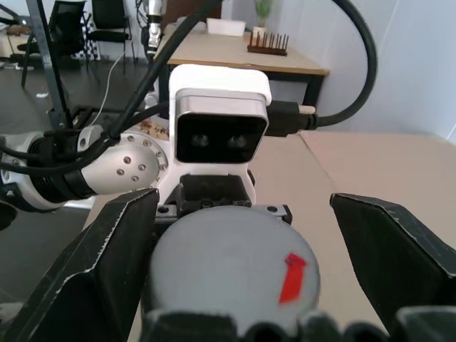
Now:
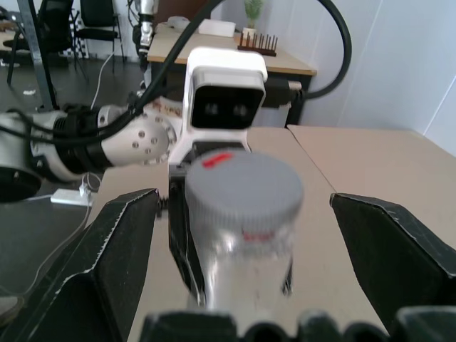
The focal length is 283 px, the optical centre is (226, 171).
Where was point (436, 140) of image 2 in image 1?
out of view
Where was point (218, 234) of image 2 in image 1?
out of view
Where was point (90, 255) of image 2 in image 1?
on the gripper
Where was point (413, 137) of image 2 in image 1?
[435, 142]
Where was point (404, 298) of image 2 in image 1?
on the gripper
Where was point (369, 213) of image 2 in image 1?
on the gripper
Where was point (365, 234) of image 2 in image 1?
on the gripper
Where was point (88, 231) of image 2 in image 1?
on the gripper
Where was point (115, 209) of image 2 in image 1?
on the gripper
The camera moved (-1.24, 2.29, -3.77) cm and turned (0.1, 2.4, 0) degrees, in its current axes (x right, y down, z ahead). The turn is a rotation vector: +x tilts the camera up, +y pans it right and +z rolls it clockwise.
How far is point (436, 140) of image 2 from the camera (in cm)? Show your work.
Match in image 1: out of view, so can't triangulate
Depth ≈ 76.2 cm
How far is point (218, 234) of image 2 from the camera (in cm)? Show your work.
Match in image 1: out of view, so can't triangulate
Depth ≈ 10.2 cm
